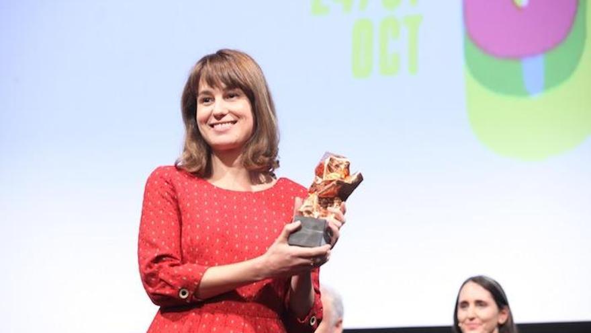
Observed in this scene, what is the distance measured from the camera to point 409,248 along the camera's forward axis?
7.80 m

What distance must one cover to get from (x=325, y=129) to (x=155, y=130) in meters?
0.83

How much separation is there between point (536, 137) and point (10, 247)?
2469 millimetres

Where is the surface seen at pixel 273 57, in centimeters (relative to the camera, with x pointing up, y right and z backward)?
(46, -10, -827)

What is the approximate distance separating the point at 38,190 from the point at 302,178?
1.40m

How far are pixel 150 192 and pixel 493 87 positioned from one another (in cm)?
394

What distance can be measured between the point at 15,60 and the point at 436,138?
87.6 inches

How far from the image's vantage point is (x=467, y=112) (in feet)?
25.8

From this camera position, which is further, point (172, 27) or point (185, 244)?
point (172, 27)

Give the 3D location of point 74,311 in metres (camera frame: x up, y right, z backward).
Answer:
(-0.62, -0.95, -8.36)

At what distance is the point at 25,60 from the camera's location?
8.98 meters

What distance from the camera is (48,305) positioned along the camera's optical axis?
332 inches

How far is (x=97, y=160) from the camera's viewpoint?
27.9 feet

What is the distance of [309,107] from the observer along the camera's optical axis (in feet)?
26.6

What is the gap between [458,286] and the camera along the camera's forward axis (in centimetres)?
779

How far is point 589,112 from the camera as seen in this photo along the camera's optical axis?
7.69 metres

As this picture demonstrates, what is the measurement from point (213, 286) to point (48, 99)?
510 cm

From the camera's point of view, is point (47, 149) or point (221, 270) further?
point (47, 149)

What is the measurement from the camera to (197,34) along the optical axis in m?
8.55

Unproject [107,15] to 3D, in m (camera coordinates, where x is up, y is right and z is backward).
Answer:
(0.68, -0.85, -8.83)

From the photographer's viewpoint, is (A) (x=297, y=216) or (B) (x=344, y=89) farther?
(B) (x=344, y=89)
